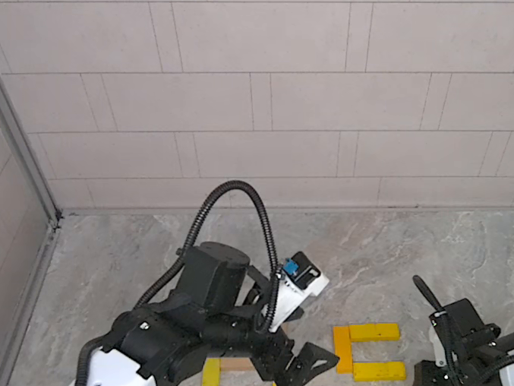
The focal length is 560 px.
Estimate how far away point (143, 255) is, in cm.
116.3
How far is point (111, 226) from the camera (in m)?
1.203
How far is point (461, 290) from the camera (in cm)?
109.6
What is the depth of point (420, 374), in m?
0.845
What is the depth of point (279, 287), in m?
0.624
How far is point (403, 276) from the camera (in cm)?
112.8
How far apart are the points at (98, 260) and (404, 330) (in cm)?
62.6
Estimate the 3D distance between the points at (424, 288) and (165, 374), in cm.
43.4
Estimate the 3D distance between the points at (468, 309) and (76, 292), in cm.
74.0
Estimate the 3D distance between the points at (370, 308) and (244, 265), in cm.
53.7
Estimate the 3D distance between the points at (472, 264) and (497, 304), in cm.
10.7
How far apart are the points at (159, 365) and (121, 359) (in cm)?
3.6
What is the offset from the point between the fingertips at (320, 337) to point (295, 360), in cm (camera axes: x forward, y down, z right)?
-9.1, 1.3, -3.3
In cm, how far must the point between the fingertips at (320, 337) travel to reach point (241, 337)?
14.3
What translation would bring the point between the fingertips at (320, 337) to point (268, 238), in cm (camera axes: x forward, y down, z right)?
-10.6, -12.6, -6.3
